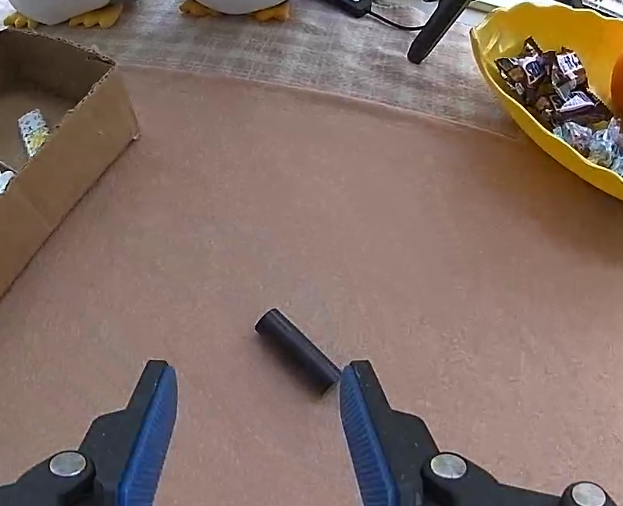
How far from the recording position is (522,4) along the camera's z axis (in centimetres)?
34.6

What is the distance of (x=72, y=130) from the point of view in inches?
10.17

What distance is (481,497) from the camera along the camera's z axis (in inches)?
2.76

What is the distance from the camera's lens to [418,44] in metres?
0.368

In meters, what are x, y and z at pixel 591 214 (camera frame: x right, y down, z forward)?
(0.205, -0.027, 0.308)

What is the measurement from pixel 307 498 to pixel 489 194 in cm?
22.3

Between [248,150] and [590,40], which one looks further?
[590,40]

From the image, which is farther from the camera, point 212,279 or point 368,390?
point 212,279

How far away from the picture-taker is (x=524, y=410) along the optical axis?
9.59 inches

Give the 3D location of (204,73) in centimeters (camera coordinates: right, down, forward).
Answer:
(-8.4, -14.7, 36.6)

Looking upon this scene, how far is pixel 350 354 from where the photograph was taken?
25.9cm

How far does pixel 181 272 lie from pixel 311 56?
0.707 feet

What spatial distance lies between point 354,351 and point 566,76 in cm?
26.9

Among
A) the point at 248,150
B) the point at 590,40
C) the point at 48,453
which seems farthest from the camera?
the point at 590,40

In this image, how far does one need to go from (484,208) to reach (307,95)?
15.4cm

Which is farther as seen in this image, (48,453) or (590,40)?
(590,40)

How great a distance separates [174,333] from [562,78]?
0.334 m

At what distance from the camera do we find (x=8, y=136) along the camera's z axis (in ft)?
1.066

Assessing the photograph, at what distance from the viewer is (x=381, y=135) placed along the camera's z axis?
0.334 metres

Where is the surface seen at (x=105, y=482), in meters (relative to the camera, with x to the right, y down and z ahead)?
(-0.034, 0.039, 0.070)

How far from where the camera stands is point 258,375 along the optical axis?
0.252 meters

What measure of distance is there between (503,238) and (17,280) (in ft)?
1.041

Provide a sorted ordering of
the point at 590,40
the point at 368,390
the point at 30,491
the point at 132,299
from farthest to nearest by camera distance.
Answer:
the point at 590,40 → the point at 132,299 → the point at 368,390 → the point at 30,491
